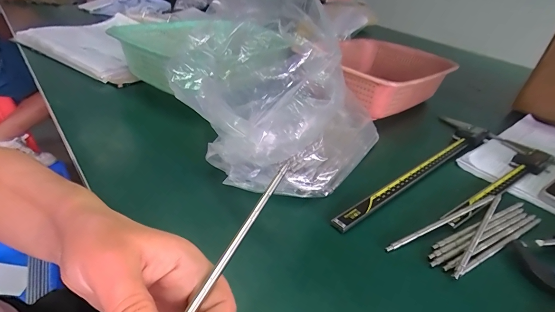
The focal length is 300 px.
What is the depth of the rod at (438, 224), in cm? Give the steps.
Endpoints: (385, 250), (495, 196)
Physical size ≈ 12.3 cm
Apparent size = sqrt((495 - 385)^2 + (250 - 196)^2) = 123 px
Distance from the camera = focal length * physical size / apparent size = 300 * 12.3 / 123 = 30.0 cm
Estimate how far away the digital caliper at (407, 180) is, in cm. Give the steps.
Endpoints: (331, 224), (480, 127)
Physical size ≈ 23.4 cm
Apparent size = sqrt((480 - 331)^2 + (224 - 127)^2) = 178 px
Distance from the camera = focal length * physical size / apparent size = 300 * 23.4 / 178 = 39.4 cm
